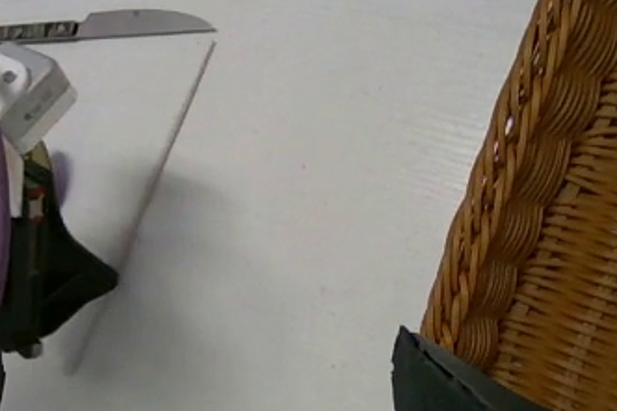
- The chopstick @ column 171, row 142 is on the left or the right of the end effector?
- Left
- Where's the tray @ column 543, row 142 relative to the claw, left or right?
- Right
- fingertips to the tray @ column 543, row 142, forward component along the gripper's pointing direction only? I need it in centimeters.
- 14.7 cm
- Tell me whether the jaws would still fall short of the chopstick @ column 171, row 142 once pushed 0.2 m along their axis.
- Yes
